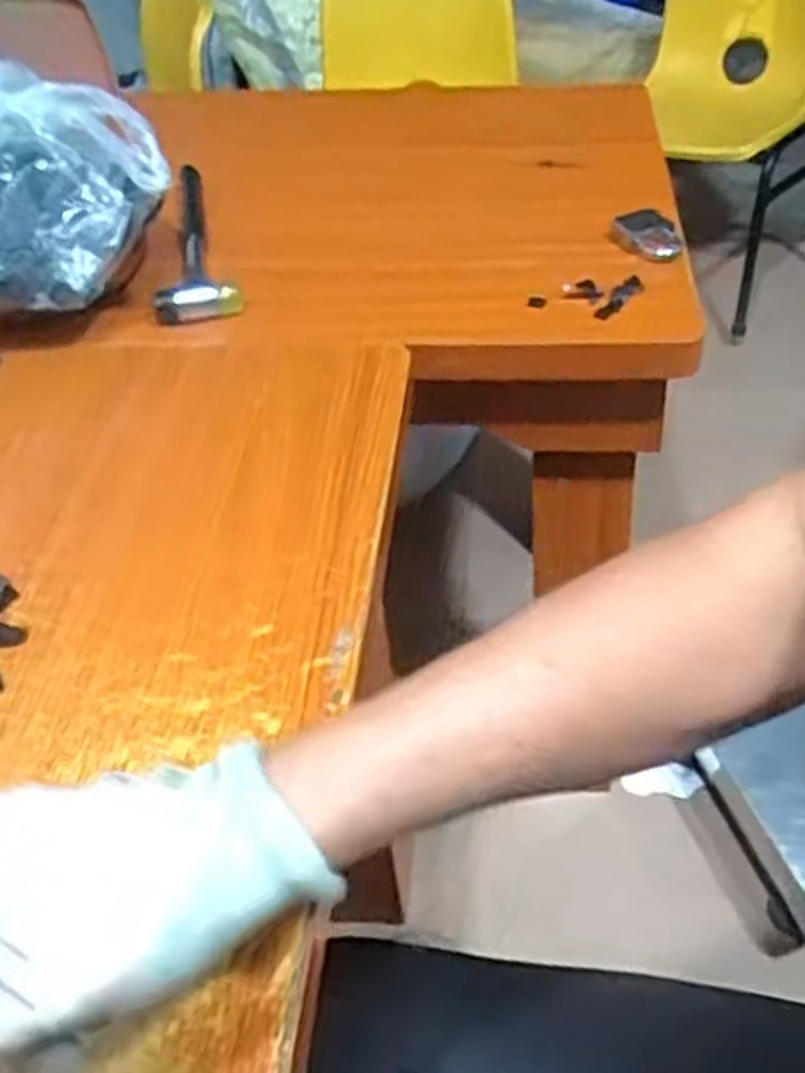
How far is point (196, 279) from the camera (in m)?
0.78
